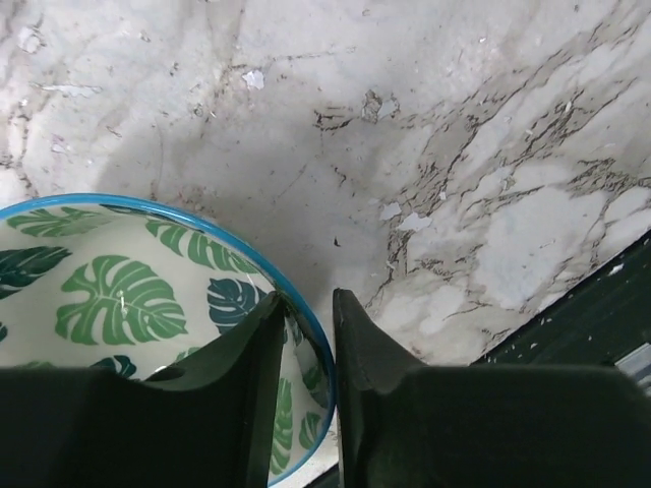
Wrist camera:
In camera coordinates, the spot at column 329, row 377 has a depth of 13.8 cm.
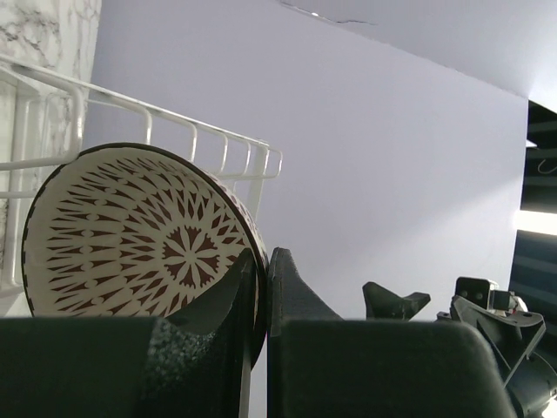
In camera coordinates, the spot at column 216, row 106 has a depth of 57.6 cm.
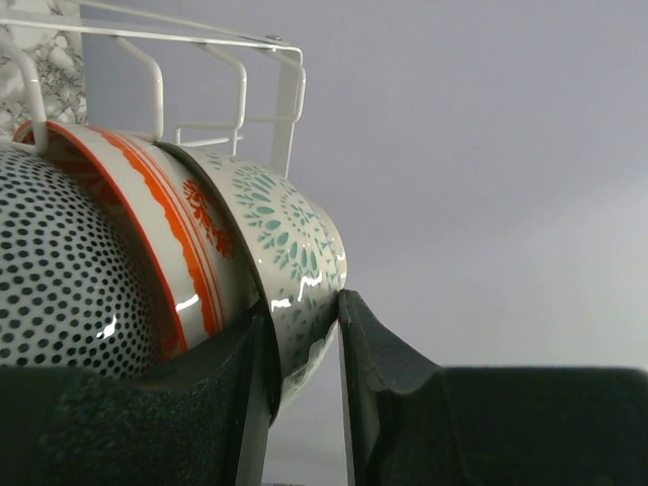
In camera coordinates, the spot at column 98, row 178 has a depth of 10.7 cm.
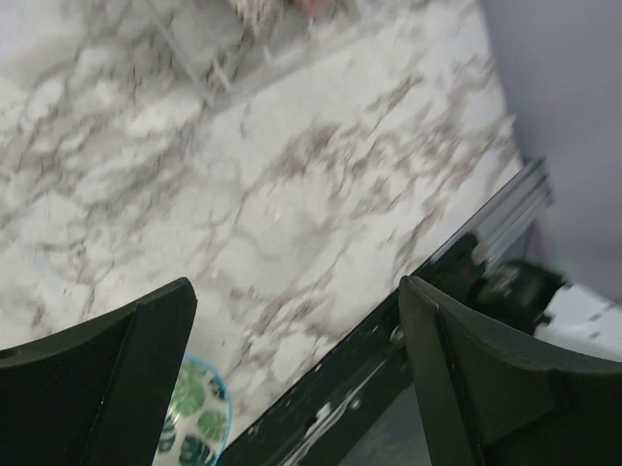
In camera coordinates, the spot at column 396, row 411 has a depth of 48.7 cm.
